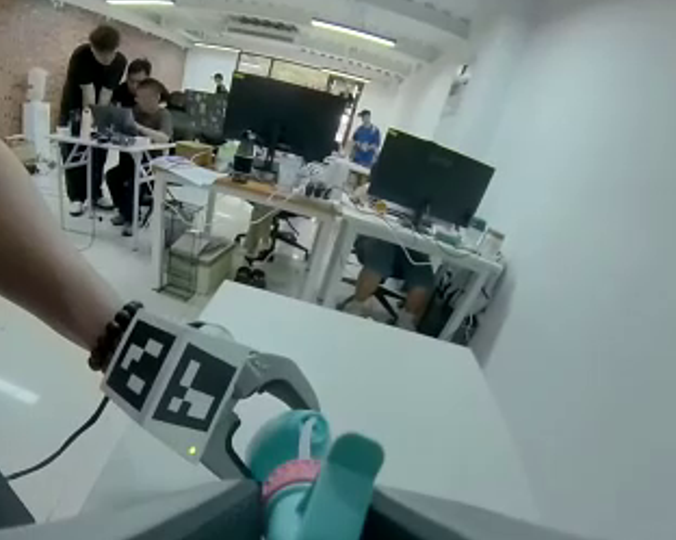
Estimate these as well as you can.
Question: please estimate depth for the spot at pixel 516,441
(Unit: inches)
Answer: Estimated at 48.3 in.

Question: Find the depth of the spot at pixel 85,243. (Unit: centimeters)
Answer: 192.1 cm or so.

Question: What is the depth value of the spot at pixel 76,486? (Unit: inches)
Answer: Roughly 28.1 in.

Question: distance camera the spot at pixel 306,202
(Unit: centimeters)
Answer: The spot at pixel 306,202 sits about 152.2 cm away.

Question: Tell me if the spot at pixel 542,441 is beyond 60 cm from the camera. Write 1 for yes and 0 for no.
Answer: 1

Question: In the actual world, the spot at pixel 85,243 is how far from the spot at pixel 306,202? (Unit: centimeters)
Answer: Close to 164.0 cm.

